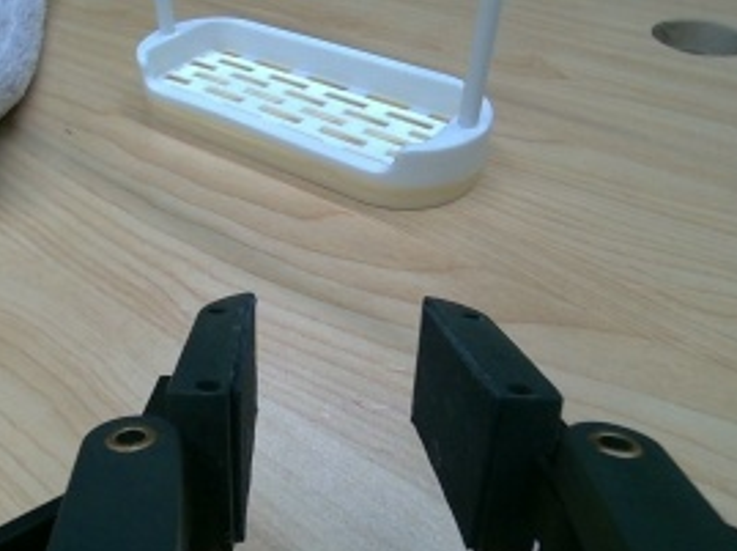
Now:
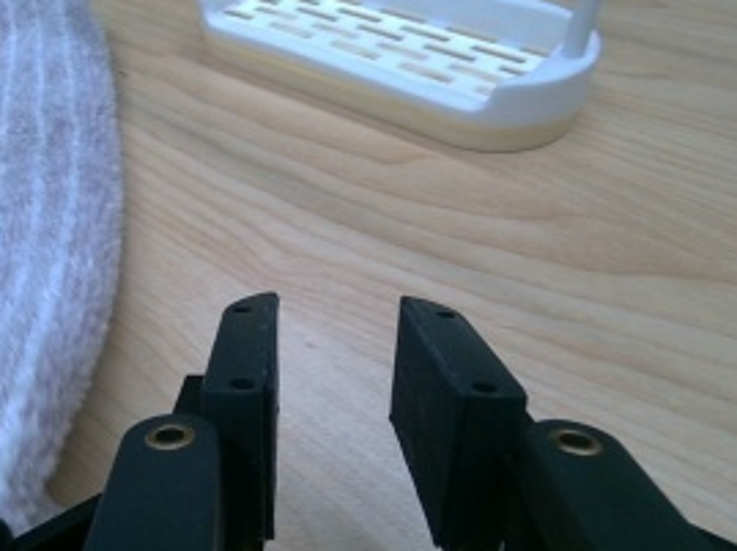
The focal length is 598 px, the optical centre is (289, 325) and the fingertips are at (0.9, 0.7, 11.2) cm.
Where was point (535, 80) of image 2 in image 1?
[436, 146]
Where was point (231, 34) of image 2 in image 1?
[167, 97]
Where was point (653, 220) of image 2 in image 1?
[537, 273]
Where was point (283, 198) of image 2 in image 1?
[206, 251]
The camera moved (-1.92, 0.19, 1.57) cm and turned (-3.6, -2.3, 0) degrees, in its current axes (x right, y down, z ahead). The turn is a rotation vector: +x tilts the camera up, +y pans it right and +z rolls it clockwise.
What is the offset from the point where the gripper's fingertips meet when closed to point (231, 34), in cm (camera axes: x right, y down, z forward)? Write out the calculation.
Same point in image 1: (167, 97)
Lens distortion: small
Corrected for the turn = (167, 97) rotated by (3.6, 2.3, 0) degrees = (189, 55)
Parallax in x = 189 - 231 = -42 px
Pixels from centre = 189 - 289 = -100 px
Depth = (focal length * move right - pixels from centre * move ahead) / parallax = (598 * (-1.92) - (-100) * 1.57) / (-42) = (-1148.16 - (-157)) / (-42) = -991.16 / (-42) = 23.6 cm
Right of the camera = (x - centre x) * depth / focal length = (231 - 289) * 23.6 / 598 = -2.3 cm
Down from the camera = (y - centre y) * depth / focal length = (34 - 325) * 23.6 / 598 = -11.5 cm
Offset = (right, down, depth) - fingertips = (-2.3, -11.5, 23.6) - (0.9, 0.7, 11.2) = (-3.2, -12.2, 12.4) cm
Between the fingers? no
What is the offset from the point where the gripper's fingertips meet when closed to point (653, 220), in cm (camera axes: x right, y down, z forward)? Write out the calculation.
Same point in image 1: (537, 273)
Lens distortion: small
Corrected for the turn = (537, 273) rotated by (3.6, 2.3, 0) degrees = (568, 234)
Parallax in x = 568 - 653 = -85 px
Pixels from centre = 568 - 289 = 279 px
Depth = (focal length * move right - pixels from centre * move ahead) / parallax = (598 * (-1.92) - 279 * 1.57) / (-85) = (-1148.16 - 438.03) / (-85) = -1586.19 / (-85) = 18.7 cm
Right of the camera = (x - centre x) * depth / focal length = (653 - 289) * 18.7 / 598 = 11.4 cm
Down from the camera = (y - centre y) * depth / focal length = (220 - 325) * 18.7 / 598 = -3.3 cm
Offset = (right, down, depth) - fingertips = (11.4, -3.3, 18.7) - (0.9, 0.7, 11.2) = (10.5, -4.0, 7.5) cm
Between the fingers? no
